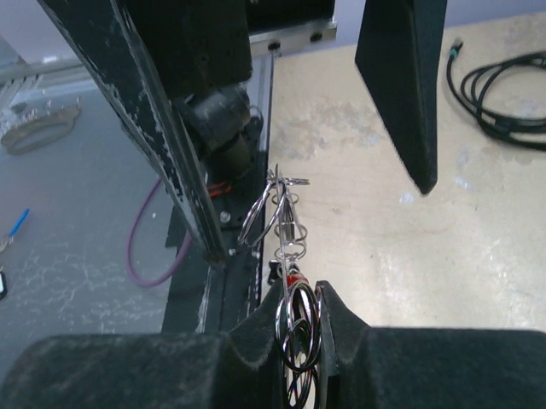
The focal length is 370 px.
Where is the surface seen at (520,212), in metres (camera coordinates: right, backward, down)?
(0.281, -0.393, 0.009)

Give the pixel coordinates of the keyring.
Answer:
[290,246]

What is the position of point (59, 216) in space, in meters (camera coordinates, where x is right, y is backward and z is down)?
(-0.315, -0.579, 0.017)

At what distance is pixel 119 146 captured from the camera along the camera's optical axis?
2.089ft

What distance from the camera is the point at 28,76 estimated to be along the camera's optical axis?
0.863 meters

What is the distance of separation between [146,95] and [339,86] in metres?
0.529

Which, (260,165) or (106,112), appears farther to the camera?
(106,112)

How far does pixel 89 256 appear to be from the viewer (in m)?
0.517

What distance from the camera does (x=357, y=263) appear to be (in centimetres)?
41.5

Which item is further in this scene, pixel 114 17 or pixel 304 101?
pixel 304 101

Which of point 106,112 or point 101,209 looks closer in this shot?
point 101,209

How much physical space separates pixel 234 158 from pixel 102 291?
0.763 feet

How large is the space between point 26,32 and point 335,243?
87.5 centimetres

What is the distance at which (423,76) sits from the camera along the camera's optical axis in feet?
0.397

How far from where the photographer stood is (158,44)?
0.136 m

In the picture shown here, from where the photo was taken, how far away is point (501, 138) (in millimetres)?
448

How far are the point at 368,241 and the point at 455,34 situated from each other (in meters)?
0.414

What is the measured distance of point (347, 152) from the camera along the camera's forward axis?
512mm
